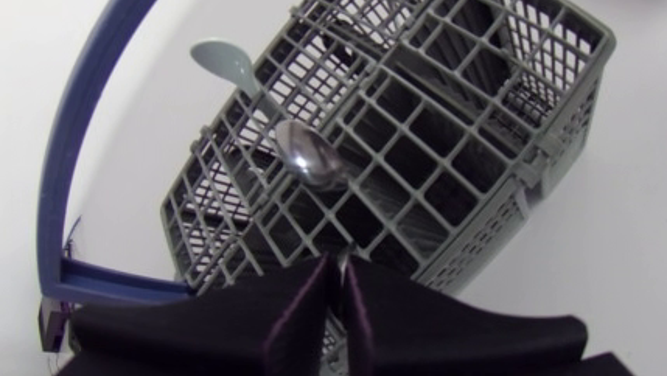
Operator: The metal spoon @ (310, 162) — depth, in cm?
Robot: 12.3 centimetres from the camera.
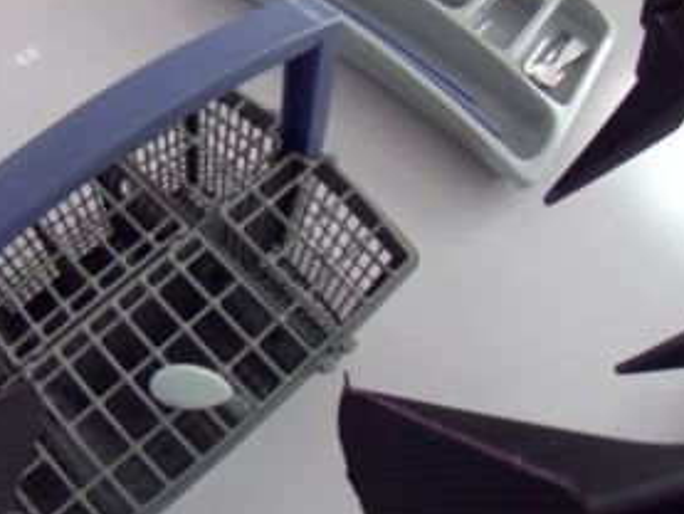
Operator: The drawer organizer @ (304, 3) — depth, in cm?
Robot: 16.4 centimetres from the camera.
